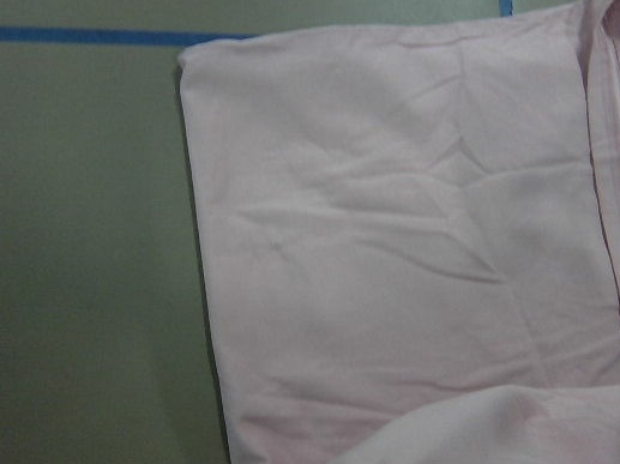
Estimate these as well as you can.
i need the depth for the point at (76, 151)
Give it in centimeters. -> roughly 34.4 cm
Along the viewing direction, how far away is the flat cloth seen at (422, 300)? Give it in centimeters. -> roughly 34.2 cm
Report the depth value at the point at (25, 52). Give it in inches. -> roughly 13.9 in
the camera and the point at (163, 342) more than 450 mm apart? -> no
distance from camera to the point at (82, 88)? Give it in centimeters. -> roughly 35.2 cm
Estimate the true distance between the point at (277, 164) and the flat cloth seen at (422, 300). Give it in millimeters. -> roughly 123 mm
